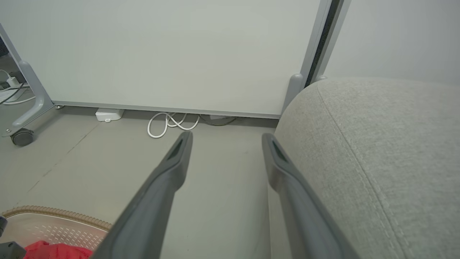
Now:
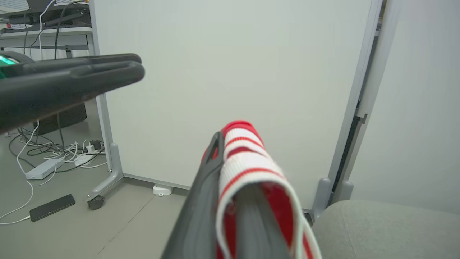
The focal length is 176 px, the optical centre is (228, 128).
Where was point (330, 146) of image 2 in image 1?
[305, 27]
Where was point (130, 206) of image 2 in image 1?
[70, 136]
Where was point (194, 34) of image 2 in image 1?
out of view
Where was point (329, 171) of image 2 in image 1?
[302, 65]
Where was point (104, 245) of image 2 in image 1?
[38, 180]
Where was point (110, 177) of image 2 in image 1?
[35, 107]
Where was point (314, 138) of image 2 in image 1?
[286, 17]
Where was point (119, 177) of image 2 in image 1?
[48, 105]
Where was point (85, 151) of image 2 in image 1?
[7, 86]
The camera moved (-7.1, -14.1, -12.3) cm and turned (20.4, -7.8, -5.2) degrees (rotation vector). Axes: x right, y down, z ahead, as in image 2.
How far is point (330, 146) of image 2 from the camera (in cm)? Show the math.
Match in image 1: (305, 27)
Lens distortion: small
Without the rotation = (305, 27) rotated by (-20.4, 7.8, 5.2) degrees = (330, 102)
Disparity in y = 102 - 146 = -44 px
Pixels from centre = 102 - 128 = -26 px
Depth = (focal length * move down - pixels from centre * move ahead) / disparity = (176 * (-14.1) - (-26) * (-12.3)) / (-44) = (-2481.6 - 319.8) / (-44) = -2801.4 / (-44) = 63.7 cm
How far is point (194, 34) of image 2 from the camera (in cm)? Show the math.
Match in image 1: out of view, so can't triangulate
Depth ≈ 61.2 cm
